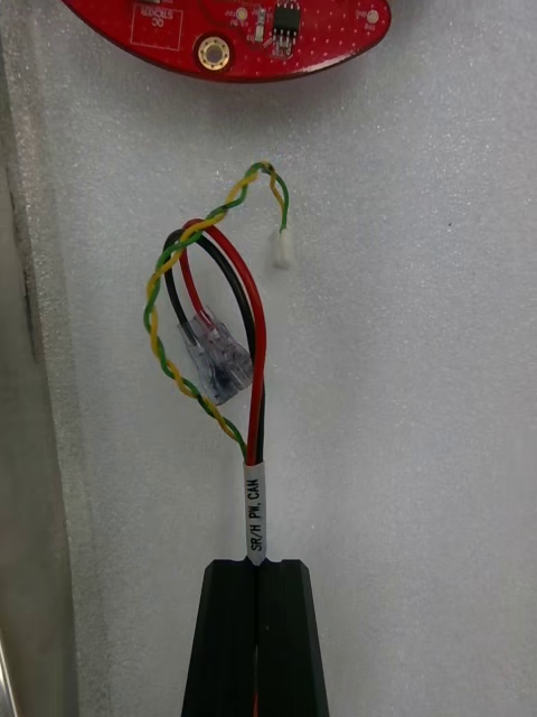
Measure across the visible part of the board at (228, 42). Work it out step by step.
Actual span ≈ 5.1 cm
Edges: (110, 42), (379, 42)
Span in pixels = 379 - 110 = 269 px
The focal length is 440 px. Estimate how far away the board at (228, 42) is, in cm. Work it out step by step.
Depth = focal length · actual span / span in pixels = 440 · 5.1 / 269 = 8.3 cm
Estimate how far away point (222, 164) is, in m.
0.102
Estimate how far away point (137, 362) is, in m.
0.115
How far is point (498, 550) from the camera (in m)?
0.131
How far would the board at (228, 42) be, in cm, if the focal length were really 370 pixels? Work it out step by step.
Depth = focal length · actual span / span in pixels = 370 · 5.1 / 269 = 7.0 cm
